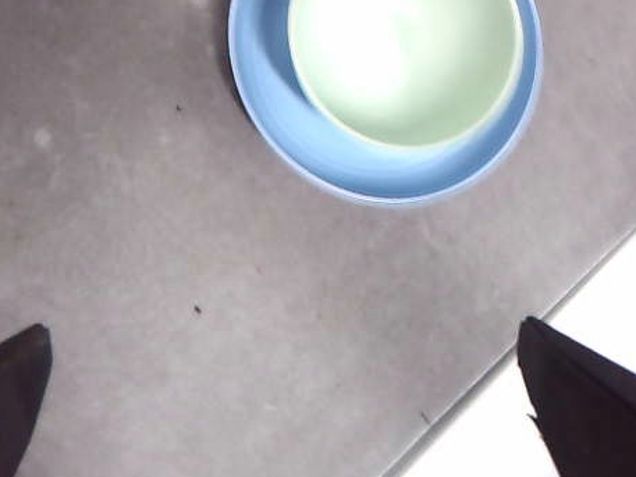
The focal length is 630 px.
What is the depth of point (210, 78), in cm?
39.3
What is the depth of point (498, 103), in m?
0.363
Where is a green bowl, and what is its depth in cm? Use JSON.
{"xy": [405, 27], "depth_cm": 40.8}
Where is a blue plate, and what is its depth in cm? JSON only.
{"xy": [355, 168], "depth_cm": 39.7}
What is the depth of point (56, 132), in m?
0.373
